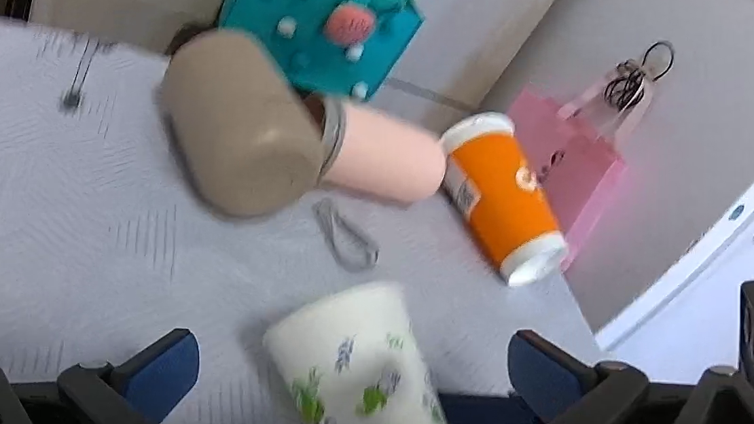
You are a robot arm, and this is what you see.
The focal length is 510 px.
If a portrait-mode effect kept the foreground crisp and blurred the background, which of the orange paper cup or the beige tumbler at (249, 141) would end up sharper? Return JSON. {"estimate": "the beige tumbler"}
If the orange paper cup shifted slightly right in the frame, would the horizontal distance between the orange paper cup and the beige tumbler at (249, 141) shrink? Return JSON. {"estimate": "no"}
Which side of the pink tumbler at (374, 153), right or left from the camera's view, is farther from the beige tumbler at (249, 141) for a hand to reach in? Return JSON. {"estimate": "right"}
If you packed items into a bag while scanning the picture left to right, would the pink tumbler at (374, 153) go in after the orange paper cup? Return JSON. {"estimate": "no"}
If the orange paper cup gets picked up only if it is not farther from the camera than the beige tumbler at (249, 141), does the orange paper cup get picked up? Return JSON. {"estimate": "no"}
